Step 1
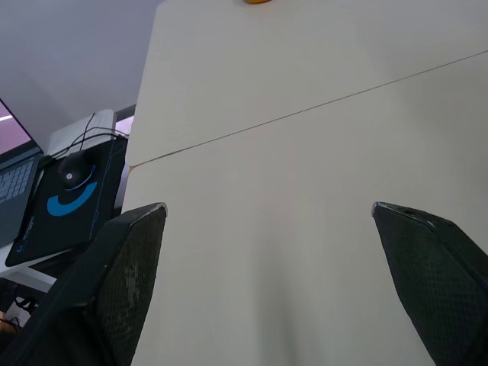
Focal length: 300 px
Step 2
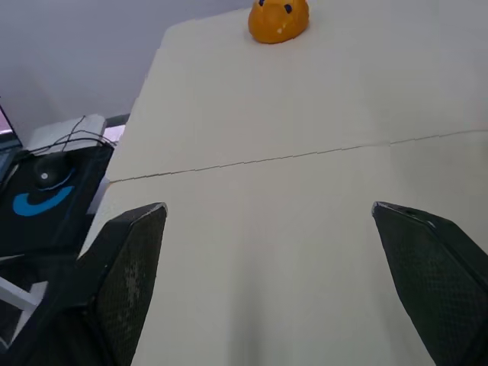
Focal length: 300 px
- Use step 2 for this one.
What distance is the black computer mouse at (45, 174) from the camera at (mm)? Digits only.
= 529
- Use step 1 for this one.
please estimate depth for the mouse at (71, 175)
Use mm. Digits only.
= 554
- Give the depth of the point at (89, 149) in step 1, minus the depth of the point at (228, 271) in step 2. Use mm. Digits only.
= 439
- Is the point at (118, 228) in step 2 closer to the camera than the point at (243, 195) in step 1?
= Yes.
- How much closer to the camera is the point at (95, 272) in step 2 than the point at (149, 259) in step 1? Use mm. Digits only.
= 23
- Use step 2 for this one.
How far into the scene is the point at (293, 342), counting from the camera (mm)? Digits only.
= 158
